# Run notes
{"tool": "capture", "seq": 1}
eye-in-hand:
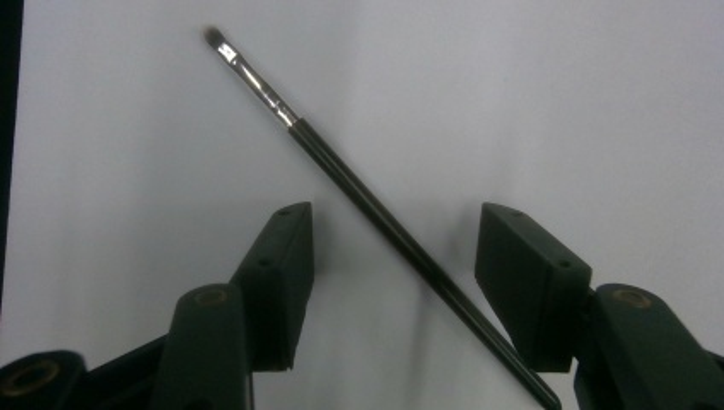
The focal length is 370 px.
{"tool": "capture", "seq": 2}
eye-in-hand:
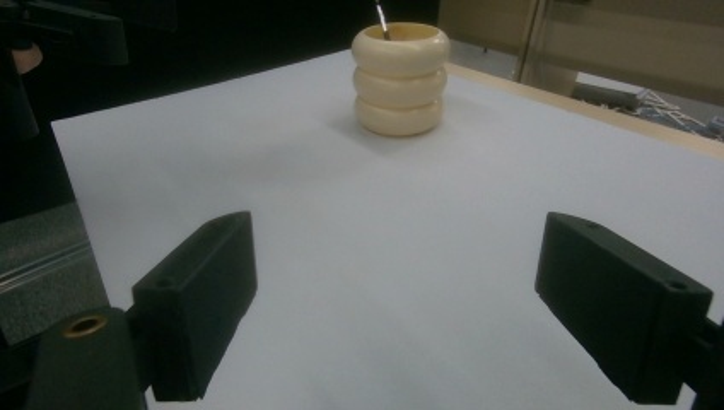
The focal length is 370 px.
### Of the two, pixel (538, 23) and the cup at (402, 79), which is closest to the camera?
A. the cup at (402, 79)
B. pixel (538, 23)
A. the cup at (402, 79)

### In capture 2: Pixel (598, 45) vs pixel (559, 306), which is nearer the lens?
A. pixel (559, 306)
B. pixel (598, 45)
A. pixel (559, 306)

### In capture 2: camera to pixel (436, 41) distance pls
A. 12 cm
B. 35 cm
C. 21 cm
B. 35 cm

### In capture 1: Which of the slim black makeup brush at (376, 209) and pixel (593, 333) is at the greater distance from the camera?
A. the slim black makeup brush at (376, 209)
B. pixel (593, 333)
A. the slim black makeup brush at (376, 209)

